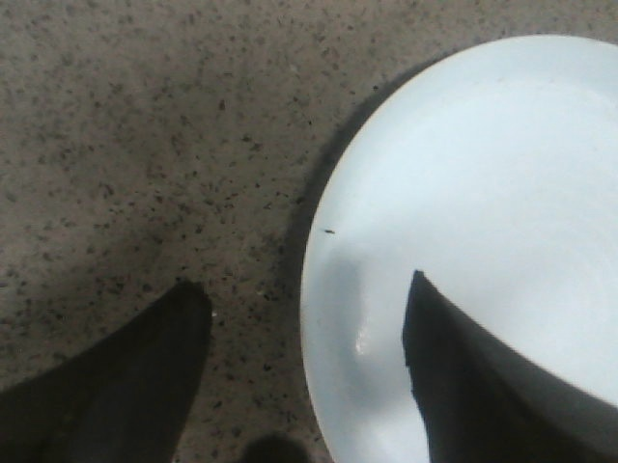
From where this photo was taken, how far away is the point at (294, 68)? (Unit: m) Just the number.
0.171
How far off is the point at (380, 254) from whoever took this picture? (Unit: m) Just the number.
0.160
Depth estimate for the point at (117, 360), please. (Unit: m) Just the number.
0.079
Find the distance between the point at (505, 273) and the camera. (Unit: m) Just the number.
0.169
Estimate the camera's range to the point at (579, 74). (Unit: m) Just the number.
0.172
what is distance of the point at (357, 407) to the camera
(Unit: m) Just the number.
0.147
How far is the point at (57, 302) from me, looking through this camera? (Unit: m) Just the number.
0.146
